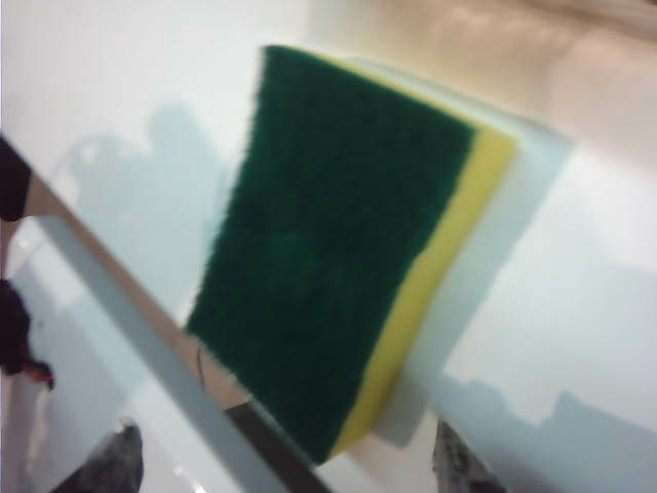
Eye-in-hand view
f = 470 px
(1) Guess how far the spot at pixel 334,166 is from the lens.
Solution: 4.8 inches
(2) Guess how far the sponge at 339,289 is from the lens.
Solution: 4.9 inches
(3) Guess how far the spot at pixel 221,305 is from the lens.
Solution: 6.1 inches
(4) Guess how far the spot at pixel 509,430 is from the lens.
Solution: 5.0 inches
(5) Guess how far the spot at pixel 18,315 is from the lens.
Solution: 13.6 inches
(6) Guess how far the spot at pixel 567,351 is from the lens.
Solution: 4.6 inches
